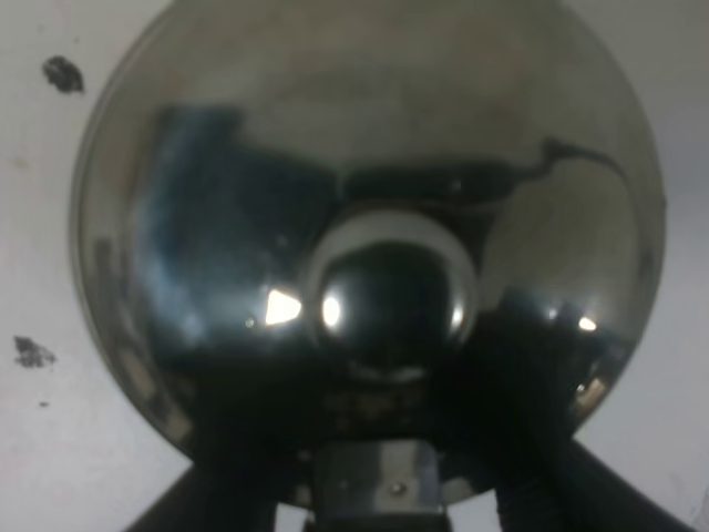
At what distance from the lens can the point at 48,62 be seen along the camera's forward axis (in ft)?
0.554

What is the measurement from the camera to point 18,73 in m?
0.169

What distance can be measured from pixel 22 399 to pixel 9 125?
0.245 ft

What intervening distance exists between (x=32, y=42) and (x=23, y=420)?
10.2cm

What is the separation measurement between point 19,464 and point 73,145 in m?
0.093

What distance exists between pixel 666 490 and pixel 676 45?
0.450 ft

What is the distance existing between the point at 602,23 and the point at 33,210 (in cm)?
15.7

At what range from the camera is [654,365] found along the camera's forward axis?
0.209 meters

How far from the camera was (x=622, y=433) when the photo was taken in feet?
0.700

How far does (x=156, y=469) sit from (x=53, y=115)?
103mm

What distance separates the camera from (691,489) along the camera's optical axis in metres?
0.221

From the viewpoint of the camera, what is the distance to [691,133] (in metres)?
0.193

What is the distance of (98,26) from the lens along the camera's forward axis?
16.8 centimetres

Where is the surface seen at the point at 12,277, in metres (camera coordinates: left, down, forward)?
(0.091, 0.003, 0.180)

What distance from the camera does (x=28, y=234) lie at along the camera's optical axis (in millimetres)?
178

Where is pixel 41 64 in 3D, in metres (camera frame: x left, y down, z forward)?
(0.078, -0.050, 0.169)

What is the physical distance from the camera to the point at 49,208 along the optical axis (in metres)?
0.177

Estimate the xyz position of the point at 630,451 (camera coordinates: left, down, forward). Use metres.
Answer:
(-0.086, 0.058, 0.215)
